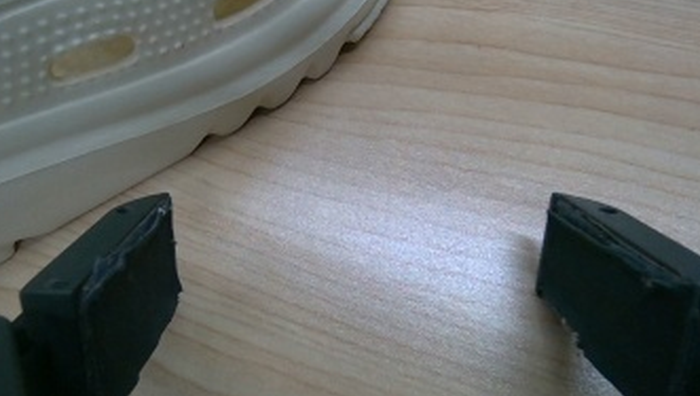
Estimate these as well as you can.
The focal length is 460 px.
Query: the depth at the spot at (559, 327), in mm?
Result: 103 mm
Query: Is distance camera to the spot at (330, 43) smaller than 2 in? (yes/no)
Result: no
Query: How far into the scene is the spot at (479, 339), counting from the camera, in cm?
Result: 10 cm
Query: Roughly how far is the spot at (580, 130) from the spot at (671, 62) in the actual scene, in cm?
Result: 3 cm
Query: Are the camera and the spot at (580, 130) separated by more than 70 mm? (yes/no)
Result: yes
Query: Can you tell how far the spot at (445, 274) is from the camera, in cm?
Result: 11 cm
